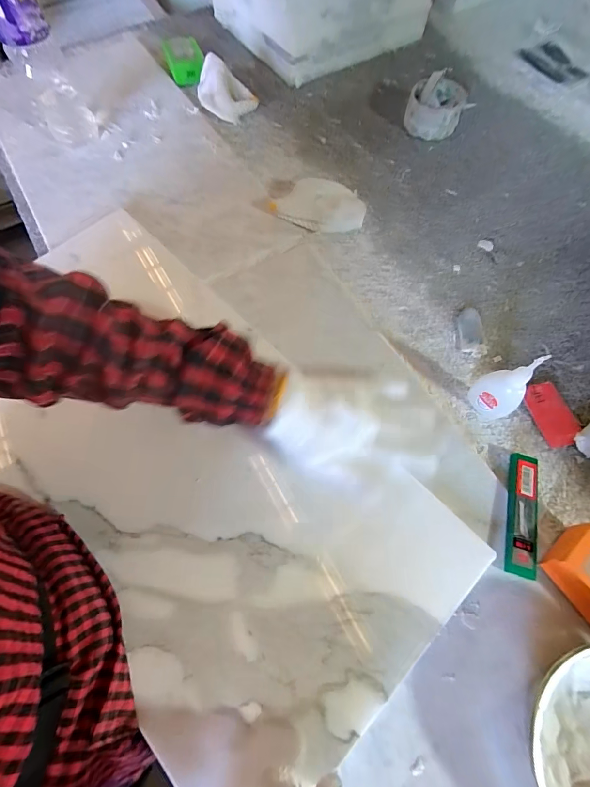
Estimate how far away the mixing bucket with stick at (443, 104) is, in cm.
53.0
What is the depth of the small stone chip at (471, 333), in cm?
42.5
